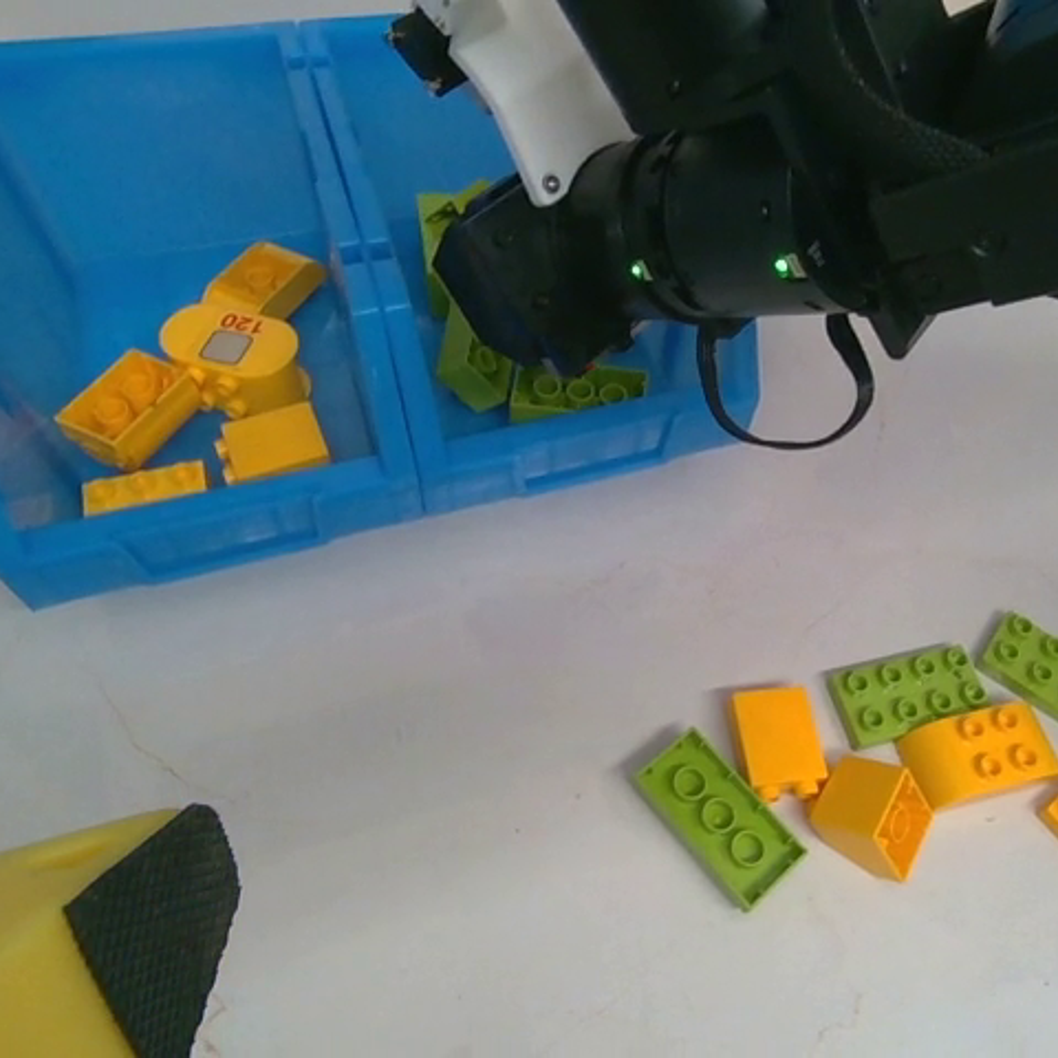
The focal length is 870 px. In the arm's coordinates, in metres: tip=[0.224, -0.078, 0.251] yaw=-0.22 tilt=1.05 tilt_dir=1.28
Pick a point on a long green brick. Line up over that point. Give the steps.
Long green brick: pixel (706, 803)
Where the gripper would land: (568, 1033)
Offset right in the picture ≈ 0.049 m
Offset up in the picture ≈ 0.075 m
Picture right, in the arm's axes = (cos(yaw), sin(yaw)) = (cos(-0.22), sin(-0.22)) = (0.976, -0.218)
Picture up, in the arm's axes = (-sin(yaw), cos(yaw)) = (0.218, 0.976)
Move = offset right * picture right + offset up * picture up = 0.049 * (0.976, -0.218) + 0.075 * (0.218, 0.976) = (0.064, 0.063) m
New position = tip + move = (0.224, -0.078) + (0.064, 0.063) = (0.288, -0.015) m
Length of the move = sqrt(0.064^2 + 0.063^2) = 0.090 m
Lined up already (within 0.02 m)? 0.090 >= 0.02, so no
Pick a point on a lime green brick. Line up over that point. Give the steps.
Lime green brick: pixel (891, 695)
Where the gripper would land: (568, 1033)
Offset right in the picture ≈ 0.130 m
Offset up in the picture ≈ 0.124 m
Picture right, in the arm's axes = (cos(yaw), sin(yaw)) = (cos(-0.22), sin(-0.22)) = (0.976, -0.218)
Picture up, in the arm's axes = (-sin(yaw), cos(yaw)) = (0.218, 0.976)
Move = offset right * picture right + offset up * picture up = 0.130 * (0.976, -0.218) + 0.124 * (0.218, 0.976) = (0.154, 0.093) m
New position = tip + move = (0.224, -0.078) + (0.154, 0.093) = (0.378, 0.015) m
Length of the move = sqrt(0.154^2 + 0.093^2) = 0.180 m
Lined up already (within 0.02 m)? 0.180 >= 0.02, so no
